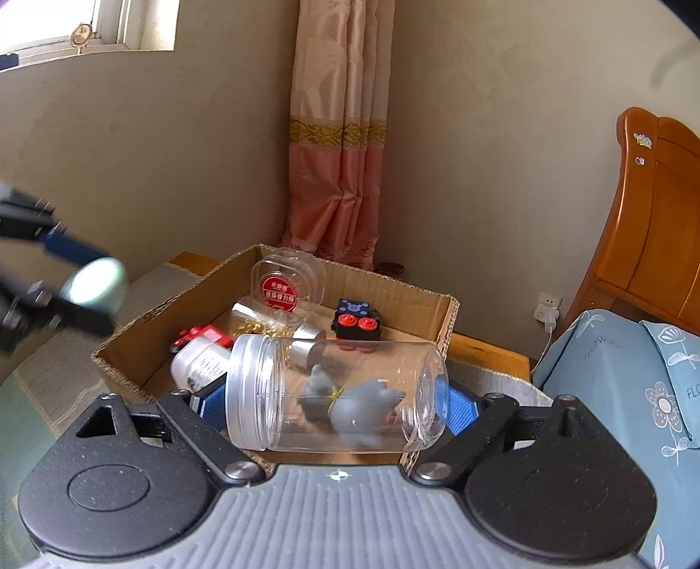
Q1. Depth to the point at <597, 292>, please. I need it in cm. Answer in a sentence.
A1. The point at <597, 292> sits 69.8 centimeters from the camera.

Q2. Find the depth of the point at <76, 366>. I need it in cm. Answer in a sentence.
A2. The point at <76, 366> has a depth from the camera of 27.9 centimeters.

Q3. i need the depth for the white bottle at <199, 361>
I need it in cm. Answer in a sentence.
A3. The z-distance from the camera to the white bottle at <199, 361> is 22.1 centimeters.

Q4. Which of these is closer to the viewer: the point at <250, 436> or the point at <194, 89>? Answer in a sentence.
A4. Between the point at <250, 436> and the point at <194, 89>, the lens is nearest to the point at <250, 436>.

Q5. In this picture, how far from the camera is the point at <451, 161>, in cm? Answer in a sentence.
A5. Relative to the camera, the point at <451, 161> sits at a depth of 89.1 centimeters.

Q6. Find the distance between the point at <471, 380> and the camera. I need it in cm. Answer in a sentence.
A6. The image puts the point at <471, 380> at a depth of 33.4 centimeters.

Q7. How far is the white bottle at <199, 361> from the point at <471, 380>, in cm? Answer in a sentence.
A7. The estimated distance from the point at <471, 380> to the white bottle at <199, 361> is 27.7 centimeters.

